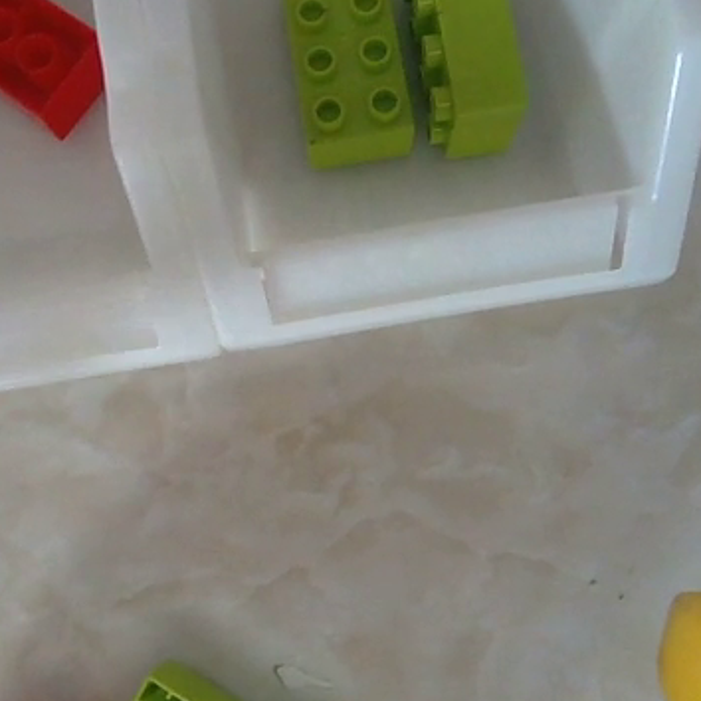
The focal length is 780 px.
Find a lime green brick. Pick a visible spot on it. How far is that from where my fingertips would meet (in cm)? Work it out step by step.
Where the fingertips would meet: pixel (280, 633), depth ~ 9.3 cm
Lime green brick: pixel (339, 12), depth ~ 23.0 cm
Ahead = object depth - fingertip depth = 23.0 - 9.3 = 13.7 cm
Right of the fingertips ~ 1.8 cm
Down from the fingertips ~ -13.2 cm
Distance = sqrt(ahead**2 + right**2 + down**2) = sqrt(13.7**2 + 1.8**2 + (-13.2)**2) = 19.1 cm
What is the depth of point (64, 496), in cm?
23.9
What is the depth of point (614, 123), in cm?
18.7
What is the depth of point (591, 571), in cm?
21.8
